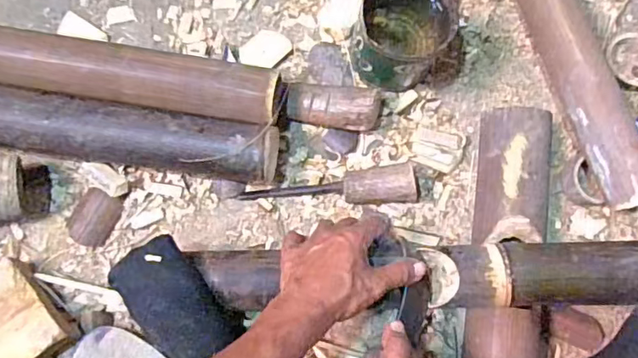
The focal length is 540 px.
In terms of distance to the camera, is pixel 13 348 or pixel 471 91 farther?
pixel 471 91

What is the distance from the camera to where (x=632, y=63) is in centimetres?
64.3

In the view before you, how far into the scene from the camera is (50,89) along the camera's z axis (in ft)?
2.006

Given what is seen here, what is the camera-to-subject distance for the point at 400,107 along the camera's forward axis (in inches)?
25.04

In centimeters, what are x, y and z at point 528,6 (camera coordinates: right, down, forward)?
(23.6, -19.4, 60.4)

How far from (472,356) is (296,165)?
0.941ft

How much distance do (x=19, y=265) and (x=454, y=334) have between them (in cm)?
49.2

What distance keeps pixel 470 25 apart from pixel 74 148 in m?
0.473

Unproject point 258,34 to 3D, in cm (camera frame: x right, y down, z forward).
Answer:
(-7.3, -17.6, 66.4)

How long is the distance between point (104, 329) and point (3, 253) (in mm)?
153

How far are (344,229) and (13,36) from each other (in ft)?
1.372

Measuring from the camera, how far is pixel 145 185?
63.7 centimetres

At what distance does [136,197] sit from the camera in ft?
2.082

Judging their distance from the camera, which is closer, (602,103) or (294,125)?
(602,103)

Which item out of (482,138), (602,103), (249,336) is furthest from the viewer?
(482,138)

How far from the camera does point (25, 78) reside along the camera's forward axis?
0.610 metres

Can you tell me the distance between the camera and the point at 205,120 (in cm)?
59.5

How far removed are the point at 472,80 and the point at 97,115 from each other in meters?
0.431

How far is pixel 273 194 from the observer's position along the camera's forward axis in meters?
0.632

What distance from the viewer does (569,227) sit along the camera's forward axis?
0.609 m

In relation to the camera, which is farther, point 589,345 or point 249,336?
point 589,345

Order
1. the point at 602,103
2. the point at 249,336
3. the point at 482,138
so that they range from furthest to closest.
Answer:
the point at 482,138 > the point at 602,103 > the point at 249,336

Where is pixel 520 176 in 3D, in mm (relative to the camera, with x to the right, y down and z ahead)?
(214, -2, 569)
